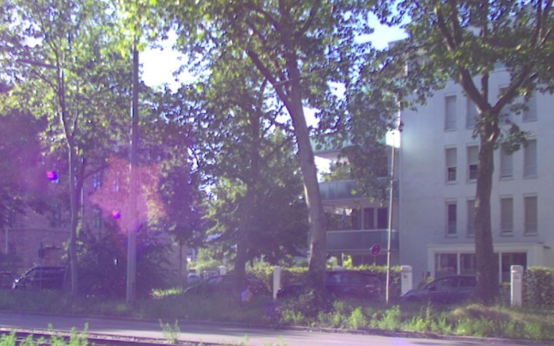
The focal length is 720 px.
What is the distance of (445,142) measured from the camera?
42.0 metres

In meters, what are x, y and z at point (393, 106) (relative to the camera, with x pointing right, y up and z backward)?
(4.08, 2.26, -26.74)

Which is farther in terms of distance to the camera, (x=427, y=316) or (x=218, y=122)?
(x=218, y=122)

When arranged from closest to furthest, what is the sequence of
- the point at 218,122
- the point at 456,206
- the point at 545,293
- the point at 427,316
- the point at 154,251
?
the point at 427,316
the point at 218,122
the point at 154,251
the point at 545,293
the point at 456,206

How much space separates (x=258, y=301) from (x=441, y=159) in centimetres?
1760

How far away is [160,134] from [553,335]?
69.0 ft

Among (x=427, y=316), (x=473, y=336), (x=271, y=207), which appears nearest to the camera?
(x=473, y=336)

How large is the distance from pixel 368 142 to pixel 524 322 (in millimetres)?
13159

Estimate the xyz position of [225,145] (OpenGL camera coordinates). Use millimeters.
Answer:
(-2550, 1294, -34784)

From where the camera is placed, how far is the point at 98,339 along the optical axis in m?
14.6

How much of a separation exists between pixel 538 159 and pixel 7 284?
2862 cm

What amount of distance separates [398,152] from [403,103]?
16.9 metres

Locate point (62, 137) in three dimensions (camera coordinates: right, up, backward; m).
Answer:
(-9.11, 1.48, -29.86)

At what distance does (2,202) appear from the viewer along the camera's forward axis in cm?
4706

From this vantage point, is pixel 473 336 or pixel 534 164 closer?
pixel 473 336

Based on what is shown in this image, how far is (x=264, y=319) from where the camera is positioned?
2166 centimetres

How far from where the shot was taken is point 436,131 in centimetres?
4234

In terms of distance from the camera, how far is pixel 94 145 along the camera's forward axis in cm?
3152

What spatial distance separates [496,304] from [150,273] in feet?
49.2

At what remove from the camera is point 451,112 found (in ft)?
139

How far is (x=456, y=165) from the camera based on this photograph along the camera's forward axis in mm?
41644

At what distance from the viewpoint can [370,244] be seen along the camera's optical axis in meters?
41.7

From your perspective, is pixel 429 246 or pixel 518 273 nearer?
pixel 518 273
